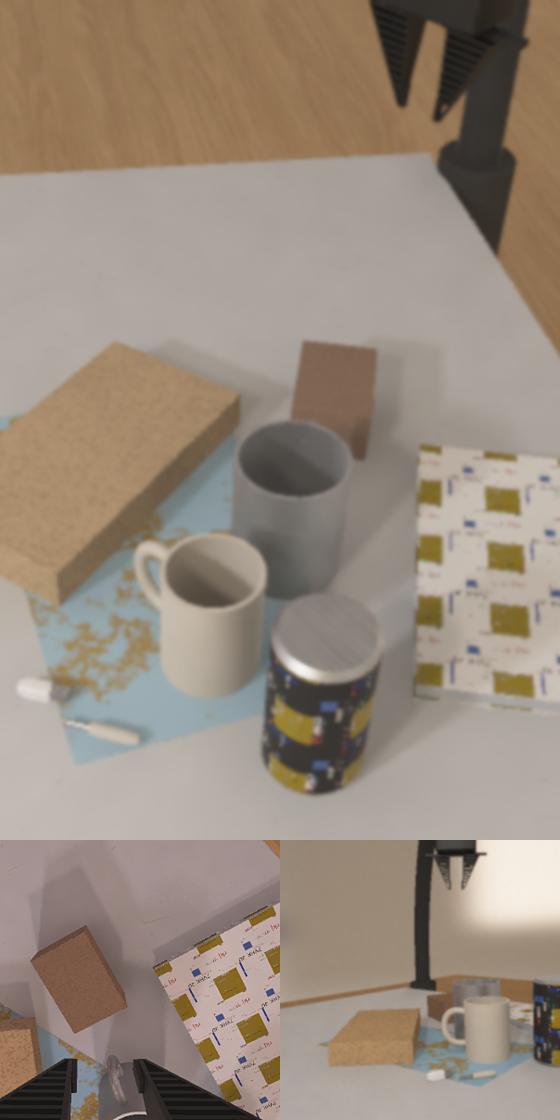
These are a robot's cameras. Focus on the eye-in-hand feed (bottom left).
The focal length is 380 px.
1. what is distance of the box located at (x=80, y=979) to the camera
About 389 mm
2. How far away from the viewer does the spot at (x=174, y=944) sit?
About 439 mm
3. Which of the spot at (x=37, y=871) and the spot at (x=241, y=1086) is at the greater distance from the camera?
The spot at (x=241, y=1086)
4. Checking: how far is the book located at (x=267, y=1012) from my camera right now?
About 456 mm
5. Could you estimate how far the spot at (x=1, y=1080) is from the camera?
About 425 mm
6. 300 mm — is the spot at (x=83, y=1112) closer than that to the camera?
No
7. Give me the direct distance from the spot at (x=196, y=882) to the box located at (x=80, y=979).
About 167 mm
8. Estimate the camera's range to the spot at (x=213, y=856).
About 417 mm
